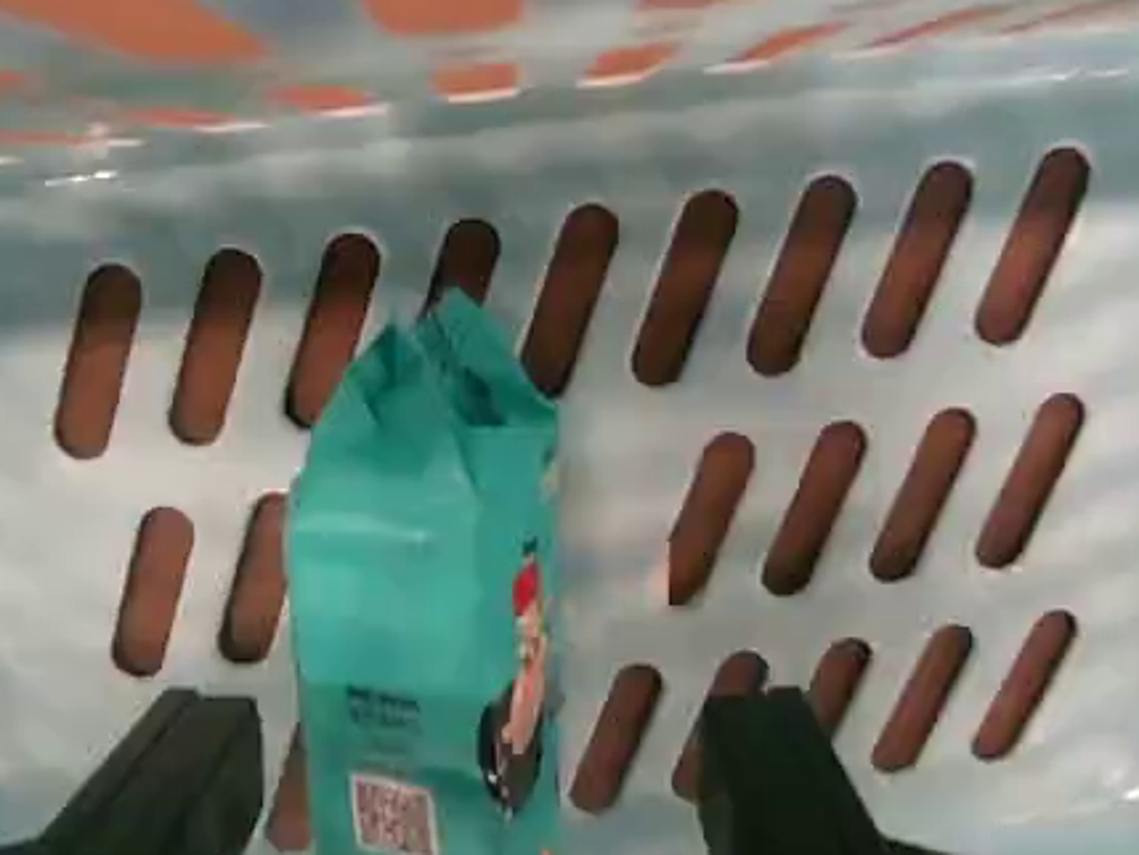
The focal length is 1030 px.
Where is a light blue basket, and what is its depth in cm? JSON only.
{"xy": [933, 362], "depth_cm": 19.3}
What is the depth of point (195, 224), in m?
0.179
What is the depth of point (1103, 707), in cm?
21.6
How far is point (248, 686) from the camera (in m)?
0.205
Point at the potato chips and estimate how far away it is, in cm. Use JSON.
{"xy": [428, 630], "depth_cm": 15.6}
